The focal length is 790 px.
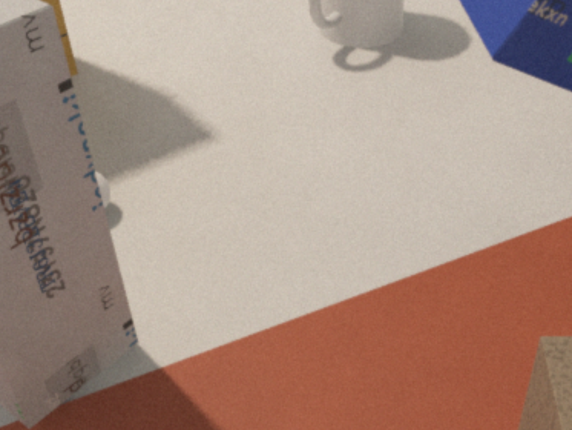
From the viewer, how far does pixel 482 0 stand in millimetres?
288

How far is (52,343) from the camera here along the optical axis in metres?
0.392

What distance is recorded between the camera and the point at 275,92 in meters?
0.619

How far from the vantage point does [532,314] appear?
0.438m

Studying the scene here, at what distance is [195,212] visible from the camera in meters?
0.519
